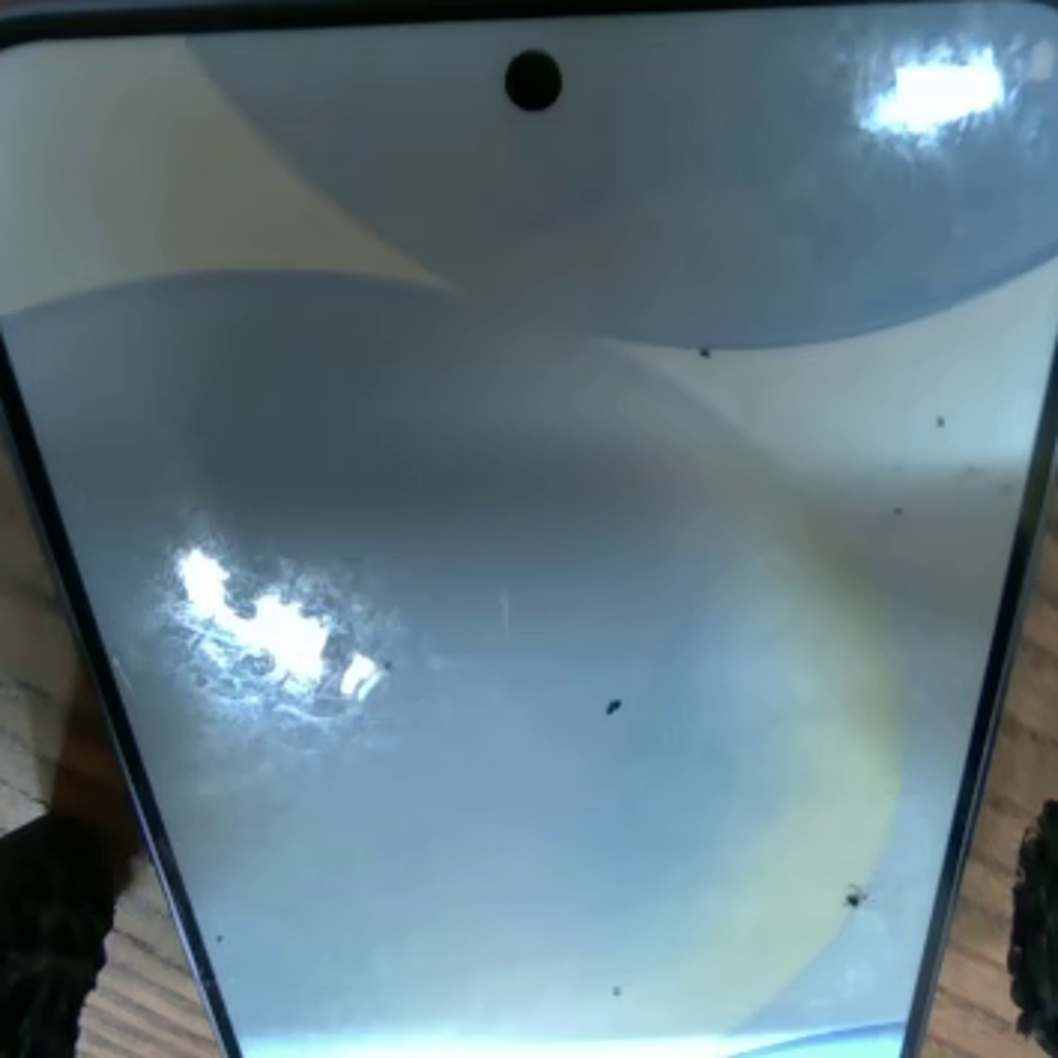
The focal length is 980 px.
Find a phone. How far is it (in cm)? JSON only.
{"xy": [530, 306], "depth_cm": 6.4}
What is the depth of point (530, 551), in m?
0.073
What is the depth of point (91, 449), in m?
0.068
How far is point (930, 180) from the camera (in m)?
0.062
